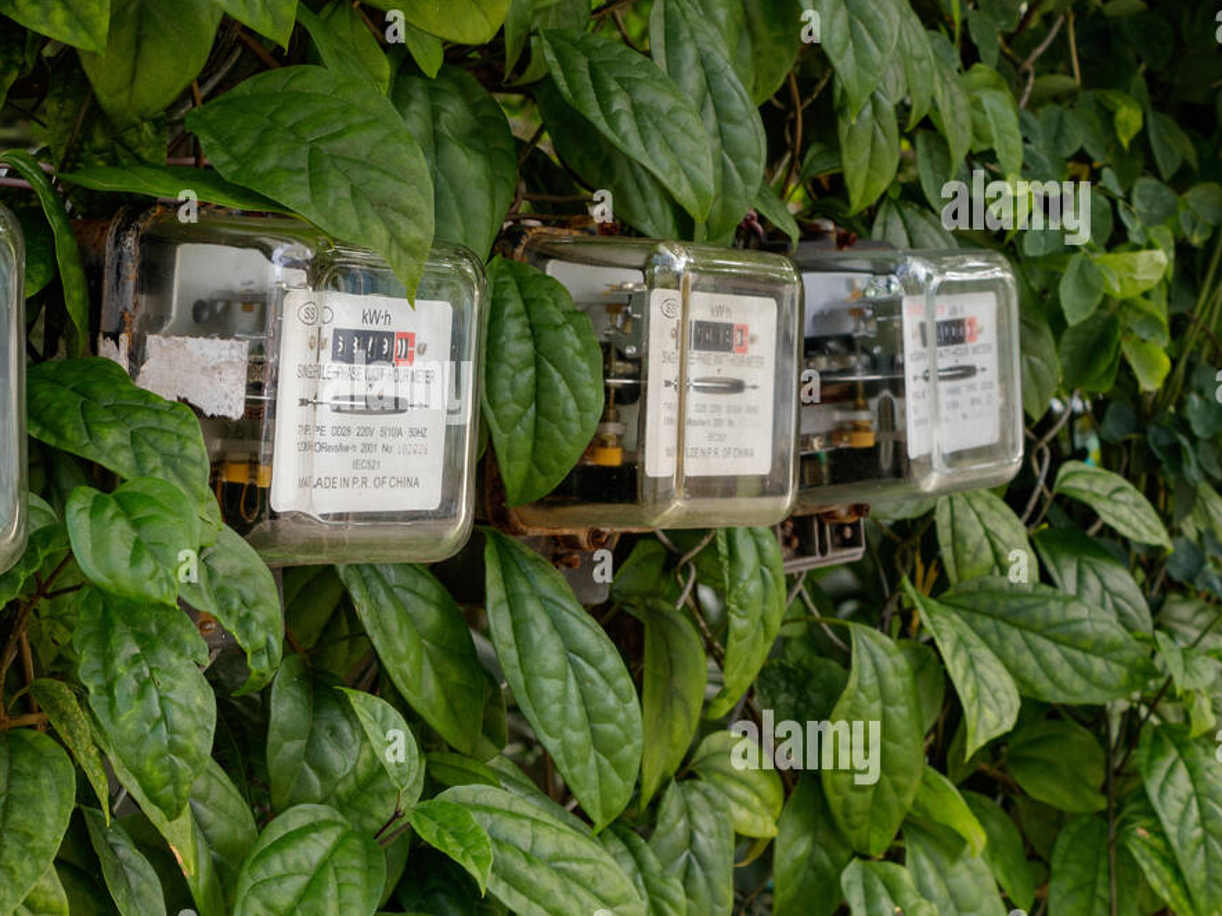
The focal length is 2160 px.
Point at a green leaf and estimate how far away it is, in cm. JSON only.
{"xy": [565, 675], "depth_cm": 76.5}
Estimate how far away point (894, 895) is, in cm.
94.4
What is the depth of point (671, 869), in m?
0.85
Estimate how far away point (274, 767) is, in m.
0.72
